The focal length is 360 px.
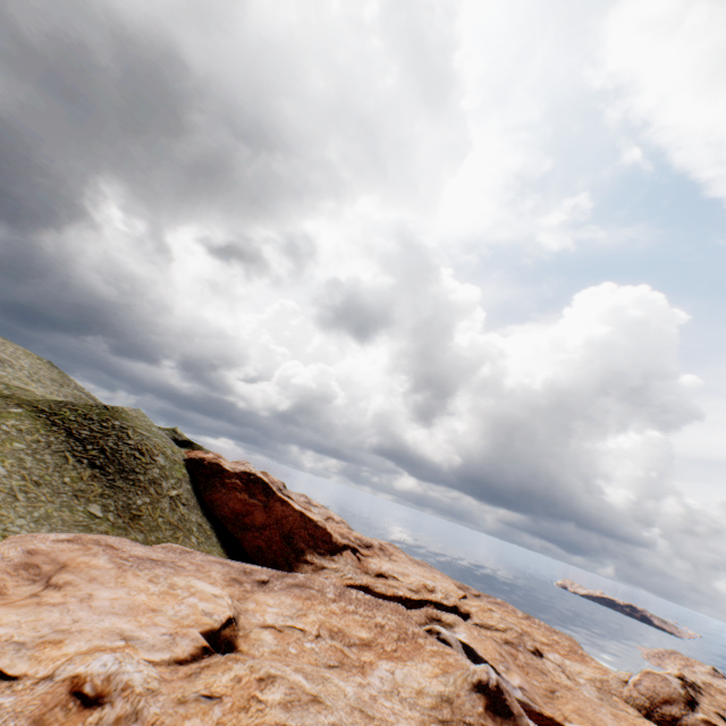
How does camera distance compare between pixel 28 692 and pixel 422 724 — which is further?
pixel 422 724

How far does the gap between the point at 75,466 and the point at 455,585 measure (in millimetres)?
61136

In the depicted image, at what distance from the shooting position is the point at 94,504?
104 feet

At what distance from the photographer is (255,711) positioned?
14.9m

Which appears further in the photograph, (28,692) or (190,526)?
(190,526)

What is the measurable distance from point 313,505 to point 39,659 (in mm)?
57296

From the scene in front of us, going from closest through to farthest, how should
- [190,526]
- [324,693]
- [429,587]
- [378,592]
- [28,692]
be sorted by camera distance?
[28,692] < [324,693] < [190,526] < [378,592] < [429,587]

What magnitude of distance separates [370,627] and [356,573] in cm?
1955

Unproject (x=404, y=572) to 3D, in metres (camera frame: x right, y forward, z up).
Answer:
(6.27, 54.97, -31.69)

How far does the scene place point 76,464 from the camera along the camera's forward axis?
33.9m

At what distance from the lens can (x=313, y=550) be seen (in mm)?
48812

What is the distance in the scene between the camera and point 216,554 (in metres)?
37.9

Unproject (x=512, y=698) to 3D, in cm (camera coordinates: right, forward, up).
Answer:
(1018, 2477, -2287)

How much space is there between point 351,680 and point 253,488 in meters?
28.6

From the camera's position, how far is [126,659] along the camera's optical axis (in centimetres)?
1559

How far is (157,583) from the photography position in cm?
2417

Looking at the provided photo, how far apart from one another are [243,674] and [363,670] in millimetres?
12377

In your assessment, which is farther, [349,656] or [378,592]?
[378,592]

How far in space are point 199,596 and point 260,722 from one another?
12209 mm

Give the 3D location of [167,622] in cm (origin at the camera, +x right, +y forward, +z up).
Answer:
(-1108, 2056, -1468)

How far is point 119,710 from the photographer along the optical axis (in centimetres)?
1354

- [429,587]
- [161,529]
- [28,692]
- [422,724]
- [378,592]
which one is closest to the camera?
[28,692]

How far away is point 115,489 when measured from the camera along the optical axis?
34188 millimetres
